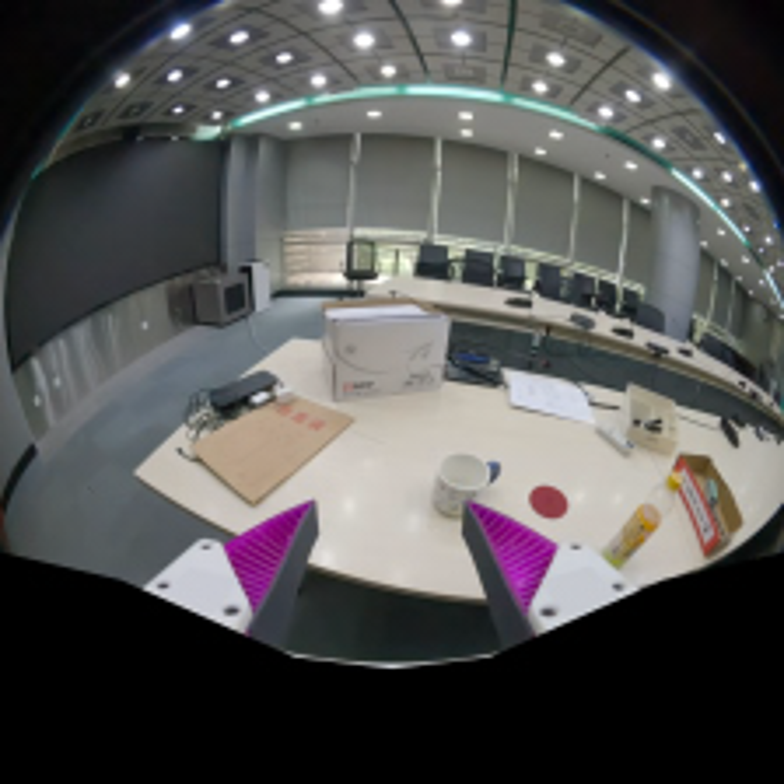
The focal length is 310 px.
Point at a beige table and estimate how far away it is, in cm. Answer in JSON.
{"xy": [351, 449], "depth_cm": 65.7}
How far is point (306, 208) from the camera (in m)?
4.53
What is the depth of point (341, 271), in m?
4.82
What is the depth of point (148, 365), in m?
2.55
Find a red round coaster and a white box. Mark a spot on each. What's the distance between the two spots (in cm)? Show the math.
Red round coaster: pixel (551, 502), depth ≈ 53.0 cm
White box: pixel (386, 348), depth ≈ 77.6 cm
Gap across the image ≈ 47.4 cm
Depth gap = 77.6 − 53.0 = 24.6 cm
Total distance = √(gap across the image² + depth gap²) = √(47.4² + 24.6²) = 53.4 cm
